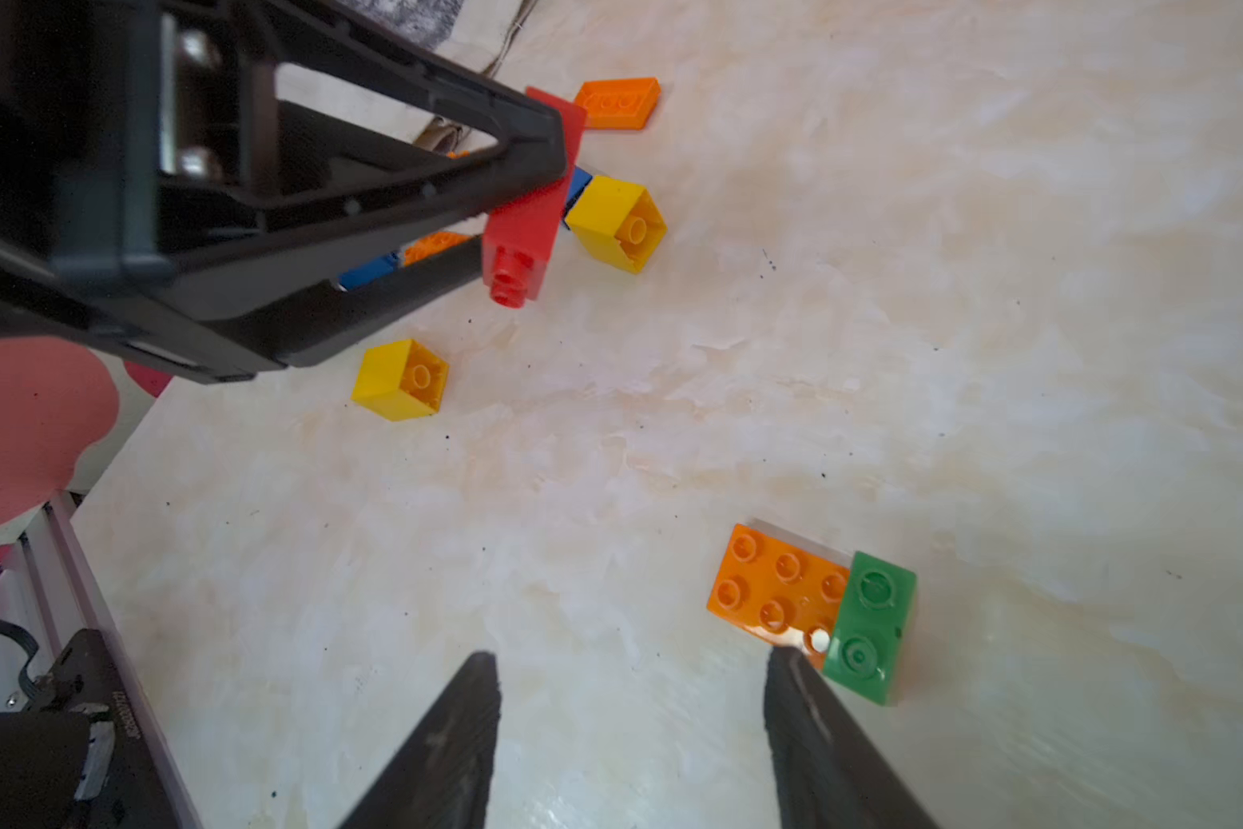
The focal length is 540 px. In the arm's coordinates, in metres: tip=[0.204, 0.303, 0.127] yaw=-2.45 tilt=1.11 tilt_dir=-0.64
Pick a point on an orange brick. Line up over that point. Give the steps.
Orange brick: pixel (780, 587)
Where the gripper would land: (777, 722)
Error right in the image: about 0.009 m
Error up in the image: about 0.036 m
Image right, in the arm's axes = (cos(yaw), sin(yaw)) = (cos(-2.45), sin(-2.45)) = (-0.770, -0.638)
Image up, in the arm's axes = (-sin(yaw), cos(yaw)) = (0.638, -0.770)
Move = error right * image right + error up * image up = 0.009 * (-0.770, -0.638) + 0.036 * (0.638, -0.770) = (0.016, -0.033) m
Target = tip + move = (0.204, 0.303) + (0.016, -0.033) = (0.220, 0.270) m
Distance to move = sqrt(0.016^2 + (-0.033)^2) = 0.037 m
Lined up to begin with (within 0.02 m)? 0.037 >= 0.02, so no
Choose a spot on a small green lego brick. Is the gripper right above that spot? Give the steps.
Small green lego brick: pixel (881, 584)
Where the gripper would land: (777, 722)
Error right in the image: about 0.042 m
Error up in the image: about 0.026 m
Image right, in the arm's axes = (cos(yaw), sin(yaw)) = (cos(-2.45), sin(-2.45)) = (-0.770, -0.638)
Image up, in the arm's axes = (-sin(yaw), cos(yaw)) = (0.638, -0.770)
Move = error right * image right + error up * image up = 0.042 * (-0.770, -0.638) + 0.026 * (0.638, -0.770) = (-0.016, -0.047) m
Target = tip + move = (0.204, 0.303) + (-0.016, -0.047) = (0.188, 0.256) m
Distance to move = sqrt((-0.016)^2 + (-0.047)^2) = 0.050 m
Lined up (within 0.02 m)? 0.050 >= 0.02, so no
